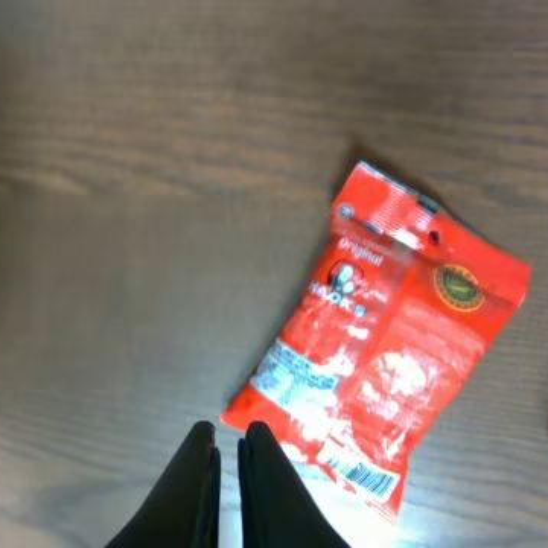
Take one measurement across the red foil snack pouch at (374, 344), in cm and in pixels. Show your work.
Real size ≈ 16.0 cm
Endpoints: (307, 463), (448, 215)
Size in the image = √((448 − 307)² + (463 − 215)²) = 285 px
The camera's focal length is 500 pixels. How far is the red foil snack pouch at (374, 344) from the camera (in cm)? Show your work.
Depth = focal length × real size / size in the image = 500 × 16.0 / 285 = 28.1 cm
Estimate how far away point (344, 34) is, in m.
0.296
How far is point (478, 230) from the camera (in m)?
0.278
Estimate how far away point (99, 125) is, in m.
0.328
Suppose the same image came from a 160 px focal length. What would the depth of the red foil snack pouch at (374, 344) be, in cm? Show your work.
Depth = focal length × real size / size in the image = 160 × 16.0 / 285 = 9.0 cm
